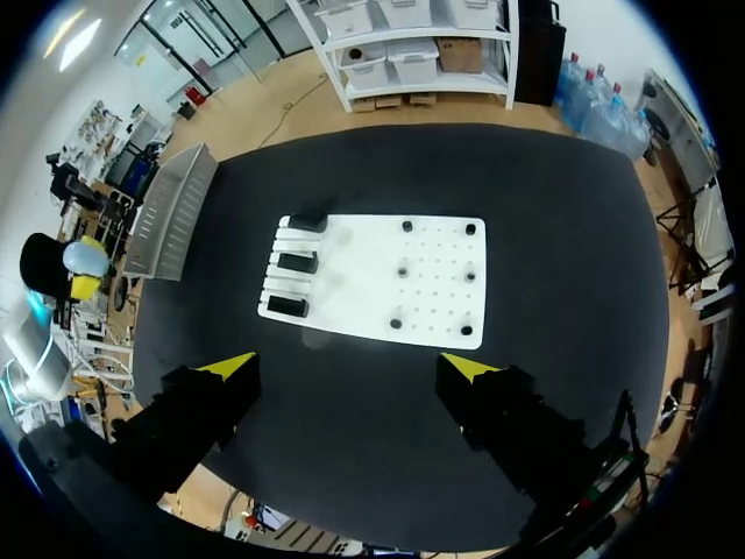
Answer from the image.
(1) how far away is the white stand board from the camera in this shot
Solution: 29.1 cm.
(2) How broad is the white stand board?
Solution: 15.6 cm.
